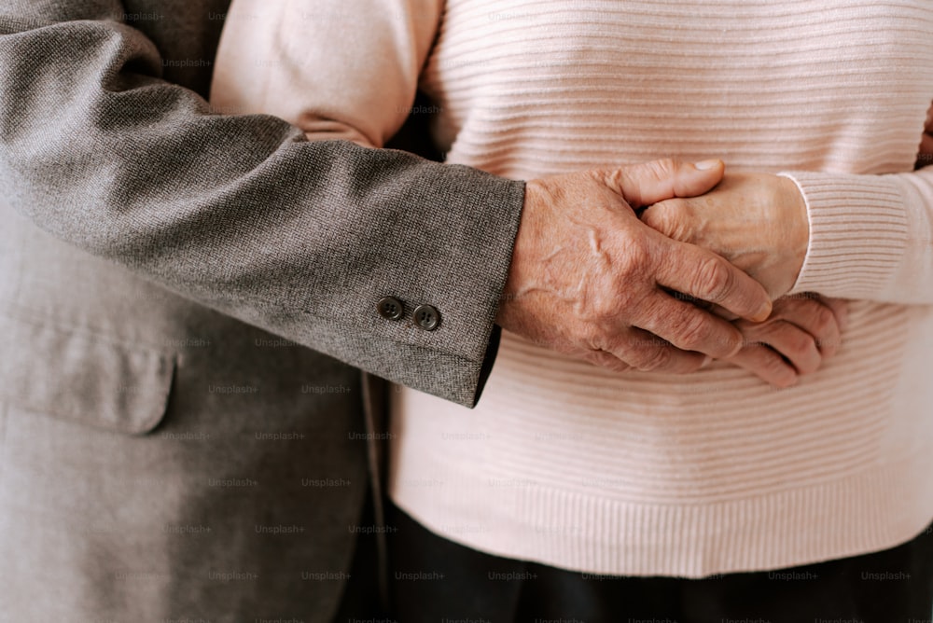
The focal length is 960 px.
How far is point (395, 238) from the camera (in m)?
0.510
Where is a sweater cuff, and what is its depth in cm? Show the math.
Position in the image: (850, 233)
Endpoints: (849, 174), (852, 297)
Apparent span = √((852 - 849)² + (297 - 174)²) = 123 px
Physical span ≈ 7.0 cm
Depth = focal length · physical span / apparent span = 960 · 7.0 / 123 = 54.6 cm
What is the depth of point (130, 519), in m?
0.652
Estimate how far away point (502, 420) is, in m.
0.627
